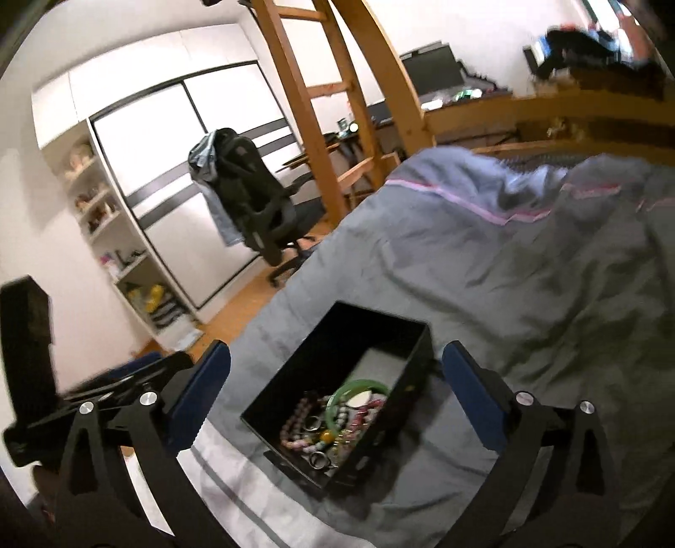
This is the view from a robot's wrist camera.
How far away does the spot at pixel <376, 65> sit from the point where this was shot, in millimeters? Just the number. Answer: 607
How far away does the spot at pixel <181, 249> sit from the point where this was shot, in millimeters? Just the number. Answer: 1745
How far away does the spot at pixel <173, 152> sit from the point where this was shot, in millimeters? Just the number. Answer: 1607
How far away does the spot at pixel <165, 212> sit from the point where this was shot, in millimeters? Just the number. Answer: 1626
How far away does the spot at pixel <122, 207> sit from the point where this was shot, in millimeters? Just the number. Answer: 1354
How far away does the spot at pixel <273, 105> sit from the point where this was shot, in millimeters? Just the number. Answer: 2250
